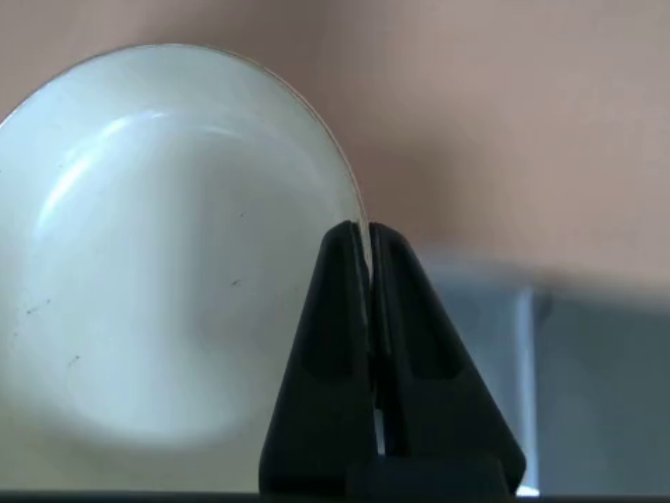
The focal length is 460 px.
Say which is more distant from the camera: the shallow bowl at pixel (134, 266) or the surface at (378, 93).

the surface at (378, 93)

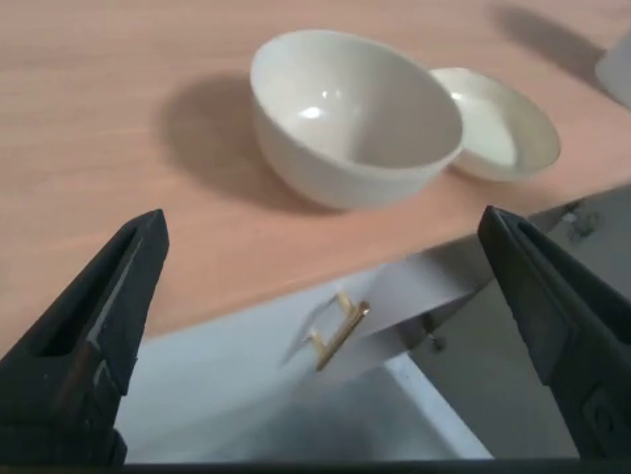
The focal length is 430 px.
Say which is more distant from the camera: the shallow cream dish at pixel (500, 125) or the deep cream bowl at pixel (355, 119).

the shallow cream dish

